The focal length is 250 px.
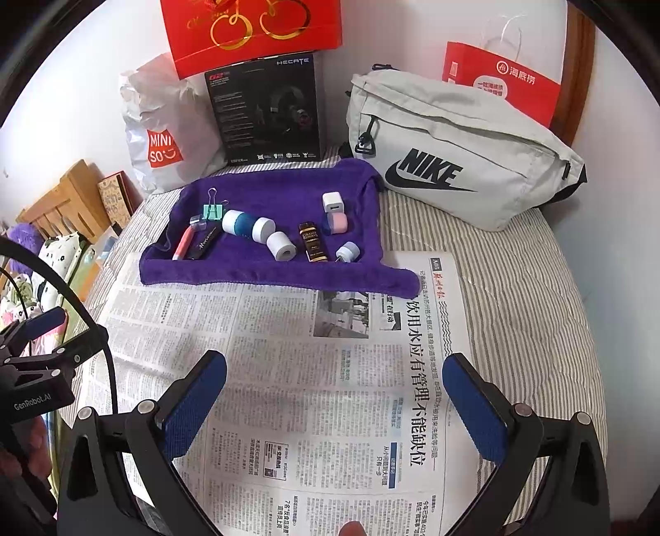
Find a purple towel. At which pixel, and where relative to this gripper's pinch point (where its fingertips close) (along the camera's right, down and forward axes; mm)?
[264,276], offset (-87, -41, 171)

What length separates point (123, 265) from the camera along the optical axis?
0.346 metres

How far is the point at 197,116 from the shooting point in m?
0.368

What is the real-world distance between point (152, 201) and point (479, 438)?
67.0 centimetres

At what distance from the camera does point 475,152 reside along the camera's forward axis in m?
0.287

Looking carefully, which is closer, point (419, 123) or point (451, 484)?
point (451, 484)

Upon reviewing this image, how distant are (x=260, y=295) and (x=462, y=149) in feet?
1.123

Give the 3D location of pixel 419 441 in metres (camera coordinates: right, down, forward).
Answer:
(0.081, 0.156, 0.201)

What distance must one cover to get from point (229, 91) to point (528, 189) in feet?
1.735

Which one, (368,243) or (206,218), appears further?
(206,218)

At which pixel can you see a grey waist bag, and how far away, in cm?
[454, 149], 30.0 cm

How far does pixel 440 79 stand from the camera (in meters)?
0.369

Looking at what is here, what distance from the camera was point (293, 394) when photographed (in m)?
0.234

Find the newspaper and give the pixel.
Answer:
[289, 371]

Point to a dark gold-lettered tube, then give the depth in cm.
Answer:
[314,242], 33.3 cm

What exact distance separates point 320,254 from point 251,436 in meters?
0.228

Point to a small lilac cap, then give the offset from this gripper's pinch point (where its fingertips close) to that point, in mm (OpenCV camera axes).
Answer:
(347, 250), offset (14, -72, 178)

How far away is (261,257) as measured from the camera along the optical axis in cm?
33.6

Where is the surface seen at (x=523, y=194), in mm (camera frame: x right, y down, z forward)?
(272, -125, 278)

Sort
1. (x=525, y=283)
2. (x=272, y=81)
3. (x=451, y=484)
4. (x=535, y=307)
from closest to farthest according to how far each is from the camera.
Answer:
(x=451, y=484), (x=535, y=307), (x=525, y=283), (x=272, y=81)

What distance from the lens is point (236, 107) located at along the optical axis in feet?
1.244

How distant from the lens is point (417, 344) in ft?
0.857

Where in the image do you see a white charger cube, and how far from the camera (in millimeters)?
(332, 202), 357 millimeters
